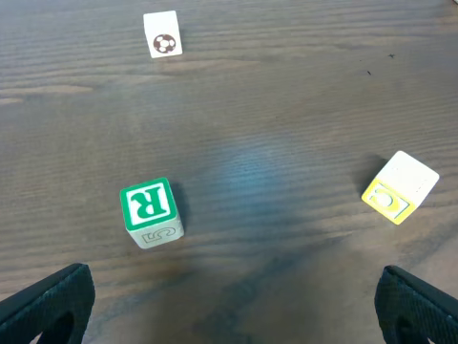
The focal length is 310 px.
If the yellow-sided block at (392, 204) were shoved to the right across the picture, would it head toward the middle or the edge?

the edge

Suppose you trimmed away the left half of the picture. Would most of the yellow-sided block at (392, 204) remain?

yes

